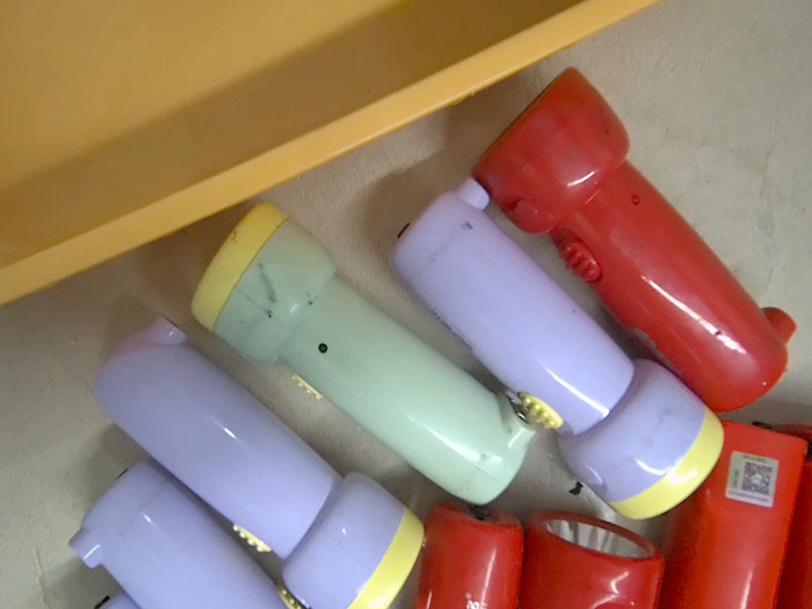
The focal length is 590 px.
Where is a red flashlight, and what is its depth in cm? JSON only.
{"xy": [556, 174], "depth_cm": 18.7}
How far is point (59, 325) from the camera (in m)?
0.225
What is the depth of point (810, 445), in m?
0.204
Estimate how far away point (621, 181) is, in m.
0.191
